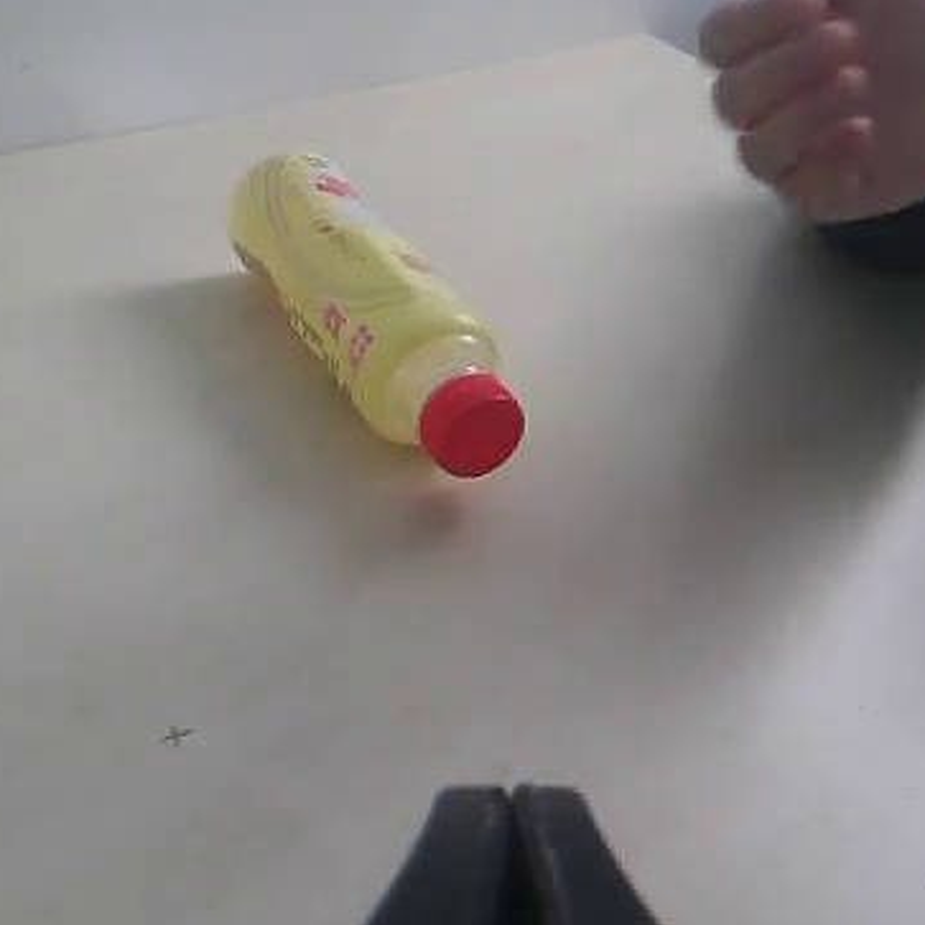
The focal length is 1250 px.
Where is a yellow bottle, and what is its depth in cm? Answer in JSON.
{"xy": [391, 329], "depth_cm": 50.1}
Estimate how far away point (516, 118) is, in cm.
84.6
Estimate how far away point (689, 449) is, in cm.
57.3
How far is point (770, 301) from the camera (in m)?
0.700
